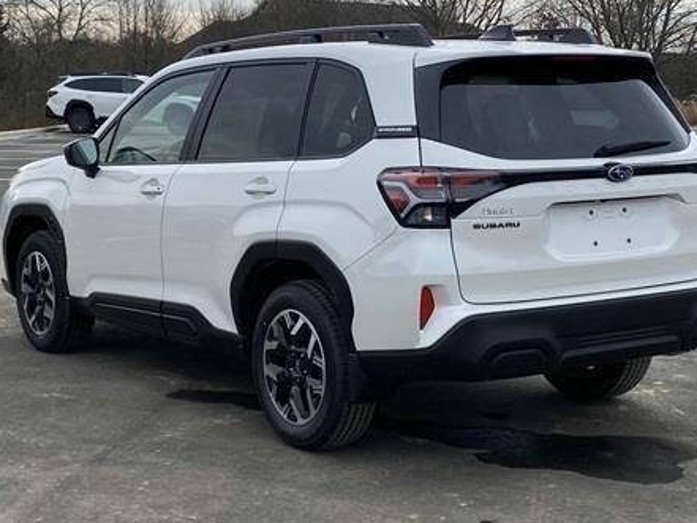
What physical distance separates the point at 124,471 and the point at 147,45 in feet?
173

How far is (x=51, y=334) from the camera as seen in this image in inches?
263

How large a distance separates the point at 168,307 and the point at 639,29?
4876cm

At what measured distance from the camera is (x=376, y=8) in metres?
52.6

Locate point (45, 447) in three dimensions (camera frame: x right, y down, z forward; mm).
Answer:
(-1345, 827, 4974)

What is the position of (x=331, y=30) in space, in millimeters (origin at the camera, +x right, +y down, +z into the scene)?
(-80, -1066, 5134)

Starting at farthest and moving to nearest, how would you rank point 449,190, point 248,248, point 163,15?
point 163,15, point 248,248, point 449,190

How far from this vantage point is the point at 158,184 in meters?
5.64

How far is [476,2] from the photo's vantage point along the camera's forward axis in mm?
53413

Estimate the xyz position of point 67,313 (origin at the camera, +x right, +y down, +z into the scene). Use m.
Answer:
(-1.64, 0.30, 6.52)

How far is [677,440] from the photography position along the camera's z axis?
199 inches

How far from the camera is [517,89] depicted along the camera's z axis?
4.55 meters

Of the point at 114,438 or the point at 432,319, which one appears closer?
the point at 432,319

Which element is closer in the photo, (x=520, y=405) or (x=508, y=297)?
(x=508, y=297)

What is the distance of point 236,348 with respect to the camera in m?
5.23

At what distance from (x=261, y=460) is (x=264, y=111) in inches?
62.9

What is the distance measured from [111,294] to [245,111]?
55.6 inches

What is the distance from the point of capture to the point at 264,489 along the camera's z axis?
14.6 feet

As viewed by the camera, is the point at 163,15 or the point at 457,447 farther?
the point at 163,15

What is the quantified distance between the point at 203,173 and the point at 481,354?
184 cm

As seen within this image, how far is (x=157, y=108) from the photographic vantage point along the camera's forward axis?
19.6ft

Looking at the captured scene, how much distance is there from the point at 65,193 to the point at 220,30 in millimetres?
55588

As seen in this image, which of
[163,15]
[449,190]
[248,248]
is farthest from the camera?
[163,15]
